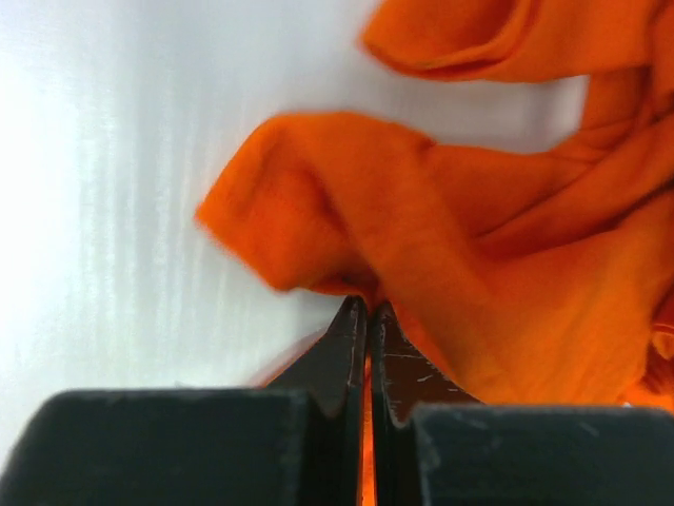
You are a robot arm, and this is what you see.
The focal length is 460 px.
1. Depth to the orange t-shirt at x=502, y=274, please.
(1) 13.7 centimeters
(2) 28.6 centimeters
(1) 13.7 centimeters
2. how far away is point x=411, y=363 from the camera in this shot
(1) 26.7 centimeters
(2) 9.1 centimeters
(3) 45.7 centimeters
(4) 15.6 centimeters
(2) 9.1 centimeters
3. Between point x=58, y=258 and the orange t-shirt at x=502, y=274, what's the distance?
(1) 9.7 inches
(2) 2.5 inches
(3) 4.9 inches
(3) 4.9 inches
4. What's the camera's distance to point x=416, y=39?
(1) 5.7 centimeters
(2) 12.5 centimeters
(2) 12.5 centimeters
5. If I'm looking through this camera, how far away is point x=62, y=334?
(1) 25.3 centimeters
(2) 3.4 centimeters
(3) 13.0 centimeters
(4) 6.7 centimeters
(3) 13.0 centimeters
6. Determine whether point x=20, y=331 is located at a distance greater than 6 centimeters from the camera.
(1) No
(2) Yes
(2) Yes
